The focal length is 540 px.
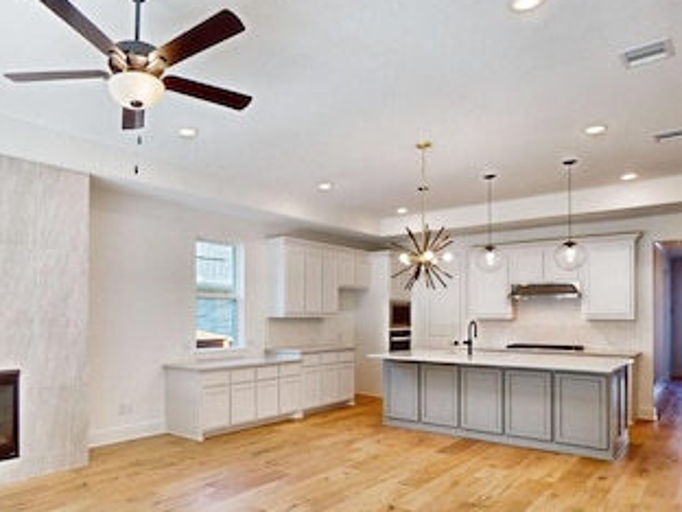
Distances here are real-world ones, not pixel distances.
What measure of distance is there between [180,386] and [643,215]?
19.4ft

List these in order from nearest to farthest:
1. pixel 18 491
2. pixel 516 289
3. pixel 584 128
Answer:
pixel 18 491 → pixel 584 128 → pixel 516 289

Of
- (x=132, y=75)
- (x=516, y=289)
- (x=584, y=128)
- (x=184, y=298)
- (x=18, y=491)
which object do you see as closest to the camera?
(x=132, y=75)

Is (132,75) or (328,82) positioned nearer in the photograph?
(132,75)

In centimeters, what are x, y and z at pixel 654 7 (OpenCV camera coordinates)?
(143, -115, 304)

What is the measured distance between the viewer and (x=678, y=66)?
3.76m

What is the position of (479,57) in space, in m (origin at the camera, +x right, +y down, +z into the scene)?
(0.74, -1.11, 3.45)

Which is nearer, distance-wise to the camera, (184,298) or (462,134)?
(462,134)

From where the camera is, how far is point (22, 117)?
3.88 metres

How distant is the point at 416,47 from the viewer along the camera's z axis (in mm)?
3263

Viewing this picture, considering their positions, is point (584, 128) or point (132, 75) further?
point (584, 128)

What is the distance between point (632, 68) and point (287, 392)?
460 centimetres

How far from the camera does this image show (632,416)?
23.9 ft

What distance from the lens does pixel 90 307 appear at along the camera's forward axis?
4942mm

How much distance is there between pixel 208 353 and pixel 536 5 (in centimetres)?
483

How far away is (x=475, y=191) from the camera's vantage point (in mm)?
6919

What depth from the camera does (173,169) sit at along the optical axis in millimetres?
5212

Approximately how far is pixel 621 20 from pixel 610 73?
2.25ft

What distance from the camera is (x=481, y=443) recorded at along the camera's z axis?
5.69 metres

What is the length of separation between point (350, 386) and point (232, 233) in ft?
9.59

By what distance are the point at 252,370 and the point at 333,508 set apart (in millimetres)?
2666

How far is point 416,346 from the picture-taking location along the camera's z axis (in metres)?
8.70

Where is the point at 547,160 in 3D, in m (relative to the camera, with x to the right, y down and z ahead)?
(1.87, -0.86, 5.73)
